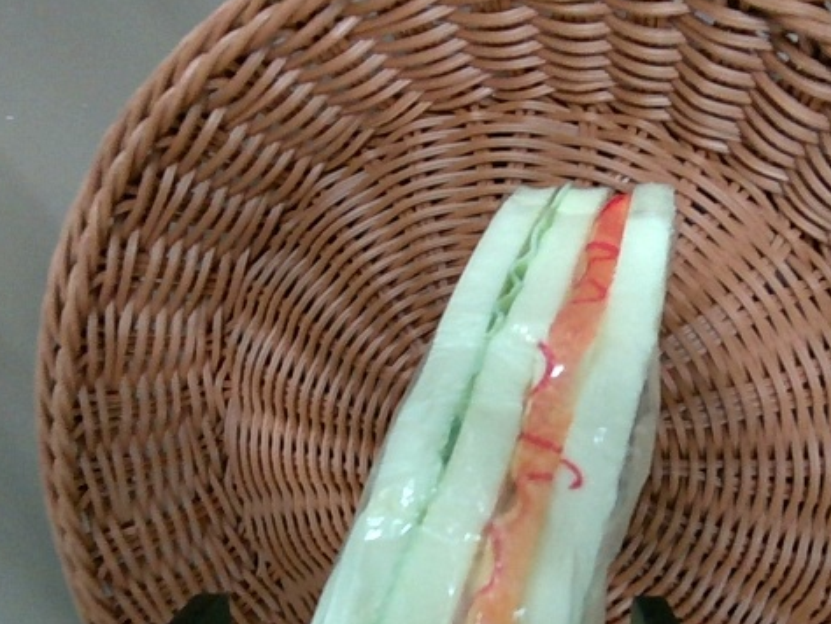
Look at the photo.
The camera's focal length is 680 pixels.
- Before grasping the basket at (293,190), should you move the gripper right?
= no
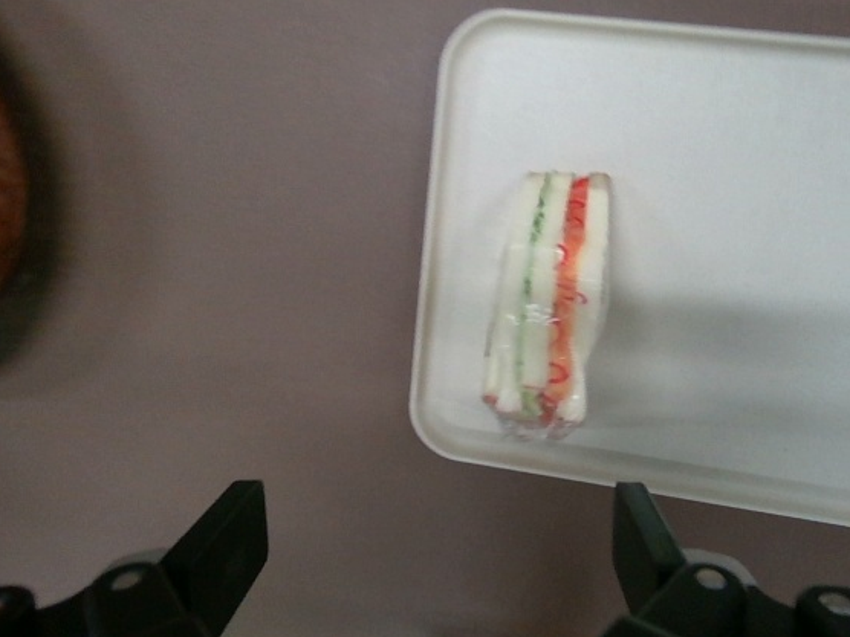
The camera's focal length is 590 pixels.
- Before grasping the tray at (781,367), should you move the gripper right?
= yes
